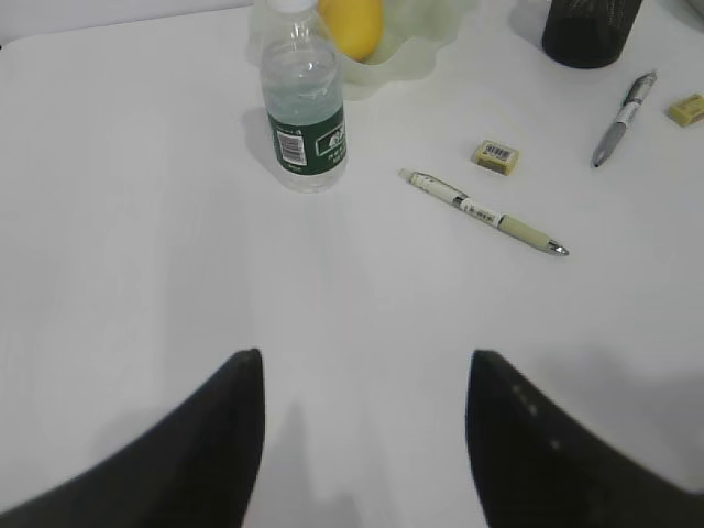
Counting objects from the left edge of the photo, would the yellow eraser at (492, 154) be counted before the bottle at (301, 76)? Answer: no
A person facing the same way as the camera: which side of the bottle at (301, 76) is the yellow eraser on for them, left or right? Answer: right
